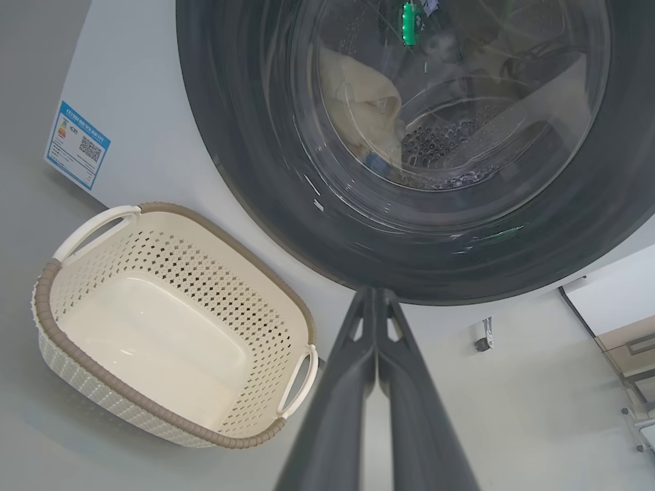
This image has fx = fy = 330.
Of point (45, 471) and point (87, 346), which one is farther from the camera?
point (87, 346)
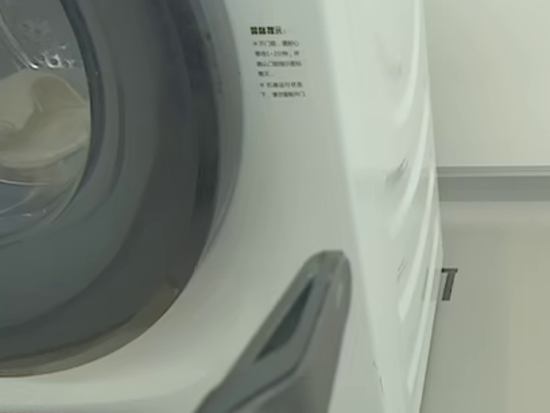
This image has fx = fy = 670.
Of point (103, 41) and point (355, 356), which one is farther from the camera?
point (355, 356)
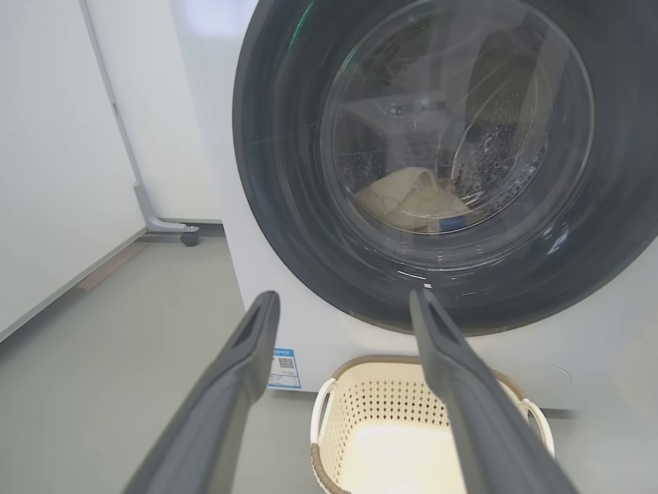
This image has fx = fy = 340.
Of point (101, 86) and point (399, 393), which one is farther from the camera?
point (101, 86)
